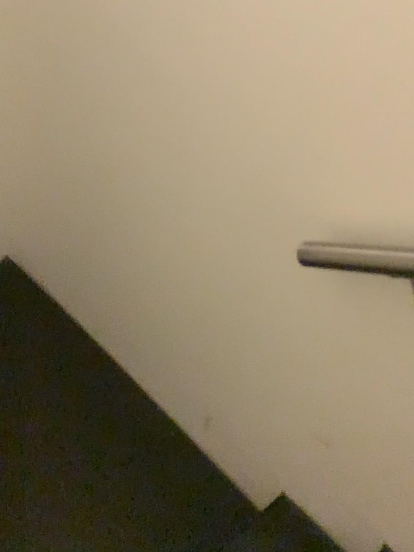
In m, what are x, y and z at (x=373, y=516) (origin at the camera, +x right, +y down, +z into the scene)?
(0.35, 0.50, 1.52)

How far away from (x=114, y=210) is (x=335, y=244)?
80 centimetres

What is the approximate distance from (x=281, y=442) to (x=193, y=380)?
1.01 ft

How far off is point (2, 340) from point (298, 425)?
45.0 inches

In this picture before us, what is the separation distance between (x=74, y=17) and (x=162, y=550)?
1.31 metres

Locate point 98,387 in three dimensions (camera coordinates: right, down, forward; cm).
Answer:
(-34, 34, 221)

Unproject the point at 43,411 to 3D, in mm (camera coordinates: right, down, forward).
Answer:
(-490, 405, 2139)

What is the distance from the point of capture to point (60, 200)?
2.02 m

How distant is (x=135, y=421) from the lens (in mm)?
2120

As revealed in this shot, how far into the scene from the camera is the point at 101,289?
2.07 meters

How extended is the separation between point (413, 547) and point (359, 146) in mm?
851

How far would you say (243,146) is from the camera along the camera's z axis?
4.20ft

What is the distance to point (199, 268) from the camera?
159cm

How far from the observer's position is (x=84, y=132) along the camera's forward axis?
1722mm

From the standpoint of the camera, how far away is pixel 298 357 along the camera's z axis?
146 centimetres

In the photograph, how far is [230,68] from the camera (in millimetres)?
1213

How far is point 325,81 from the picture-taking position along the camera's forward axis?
3.49ft
